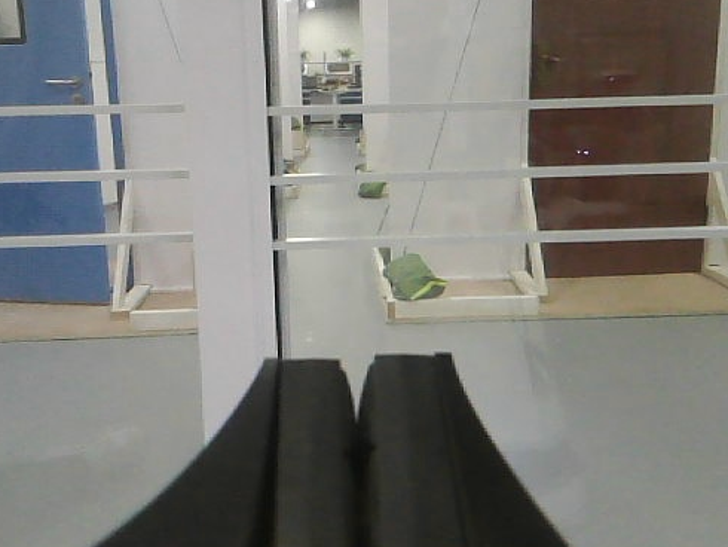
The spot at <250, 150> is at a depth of 74 centimetres.
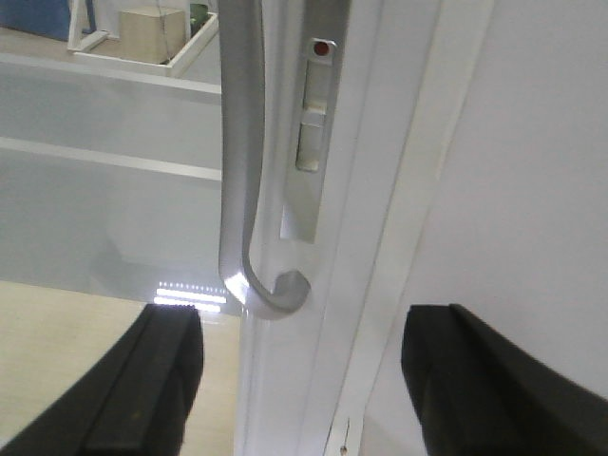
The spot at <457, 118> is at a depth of 30 centimetres.
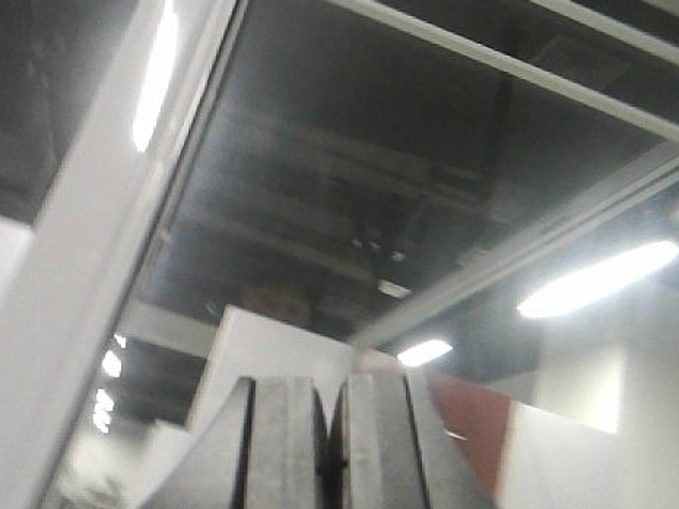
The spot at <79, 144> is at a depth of 61 centimetres.
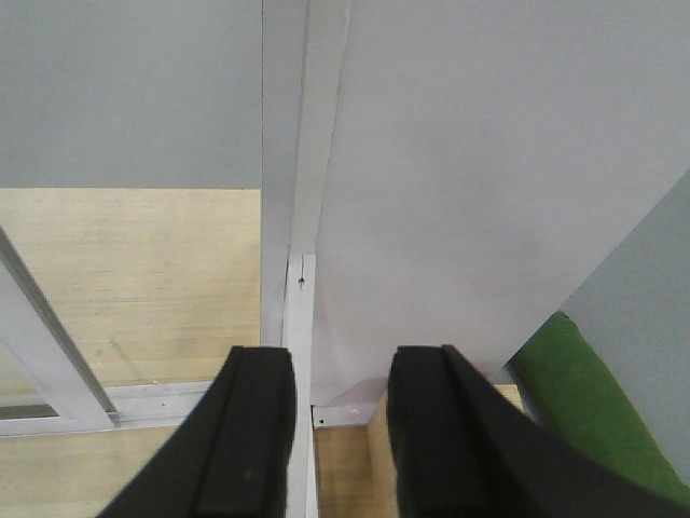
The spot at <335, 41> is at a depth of 39 centimetres.
